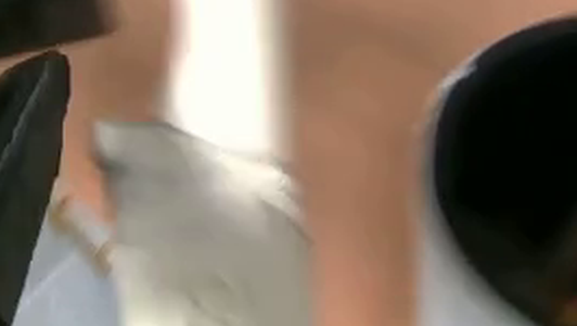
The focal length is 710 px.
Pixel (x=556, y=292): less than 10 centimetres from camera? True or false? False.
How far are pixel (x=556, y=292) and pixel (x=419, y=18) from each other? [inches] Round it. 16 inches.
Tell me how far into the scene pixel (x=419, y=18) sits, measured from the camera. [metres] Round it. 0.60 metres.
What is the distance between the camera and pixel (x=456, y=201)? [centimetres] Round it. 26 centimetres.
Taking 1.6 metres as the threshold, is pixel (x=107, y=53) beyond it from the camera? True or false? False.
